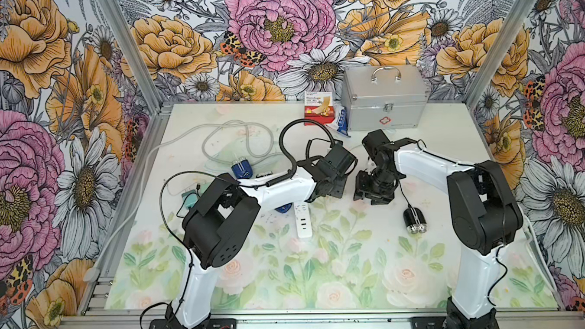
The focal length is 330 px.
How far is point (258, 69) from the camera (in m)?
1.16
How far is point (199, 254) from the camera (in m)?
0.55
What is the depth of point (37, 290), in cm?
70.4
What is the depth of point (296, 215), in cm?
92.3
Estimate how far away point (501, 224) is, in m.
0.53
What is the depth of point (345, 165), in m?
0.77
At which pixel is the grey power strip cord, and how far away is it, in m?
(186, 135), 1.143 m
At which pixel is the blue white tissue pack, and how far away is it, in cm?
(339, 124), 112.1 cm
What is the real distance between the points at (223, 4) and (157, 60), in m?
0.34
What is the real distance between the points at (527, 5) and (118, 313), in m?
1.37
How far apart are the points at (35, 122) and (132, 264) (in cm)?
41.9
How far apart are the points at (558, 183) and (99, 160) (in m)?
1.25
